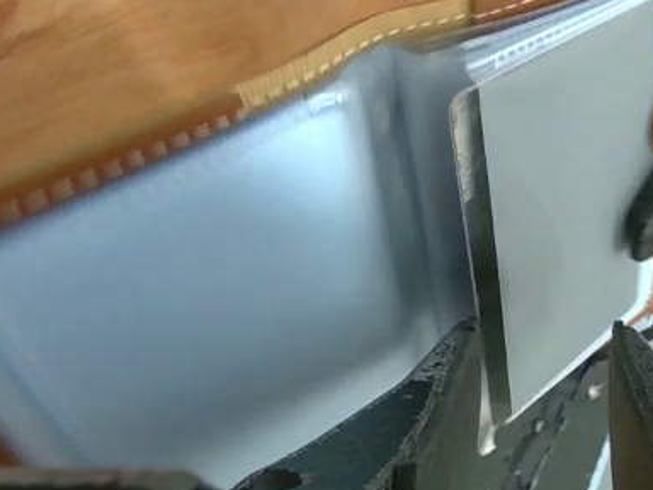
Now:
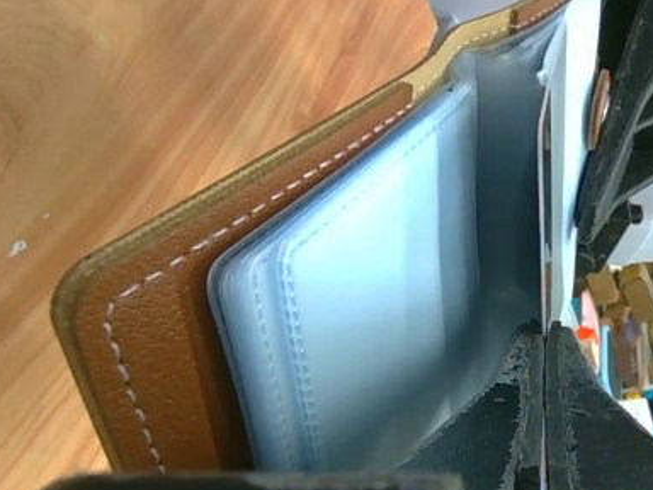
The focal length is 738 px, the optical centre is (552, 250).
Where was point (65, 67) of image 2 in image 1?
out of view
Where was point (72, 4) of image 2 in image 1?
out of view
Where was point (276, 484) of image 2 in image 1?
on the gripper
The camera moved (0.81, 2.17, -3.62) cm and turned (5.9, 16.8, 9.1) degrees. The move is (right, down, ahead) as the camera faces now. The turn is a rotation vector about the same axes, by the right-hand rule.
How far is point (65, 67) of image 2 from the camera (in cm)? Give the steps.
Match in image 1: out of view, so can't triangulate
Depth ≈ 25.2 cm
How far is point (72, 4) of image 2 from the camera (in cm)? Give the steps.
Match in image 1: out of view, so can't triangulate
Depth ≈ 26.0 cm
